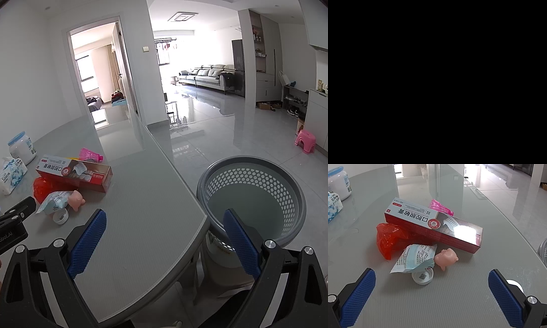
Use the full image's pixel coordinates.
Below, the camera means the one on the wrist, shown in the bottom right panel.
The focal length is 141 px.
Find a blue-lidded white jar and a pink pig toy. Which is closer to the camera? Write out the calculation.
Blue-lidded white jar: at (336, 182), depth ≈ 50.6 cm
Pink pig toy: at (446, 259), depth ≈ 24.9 cm
Comparison: 24.9 < 50.6
Closer to the camera: pink pig toy
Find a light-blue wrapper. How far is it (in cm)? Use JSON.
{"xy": [415, 259], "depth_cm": 22.5}
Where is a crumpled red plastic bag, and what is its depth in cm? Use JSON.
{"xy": [392, 240], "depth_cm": 27.4}
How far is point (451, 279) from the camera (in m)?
0.25
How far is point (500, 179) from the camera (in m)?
2.85
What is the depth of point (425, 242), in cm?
30.2
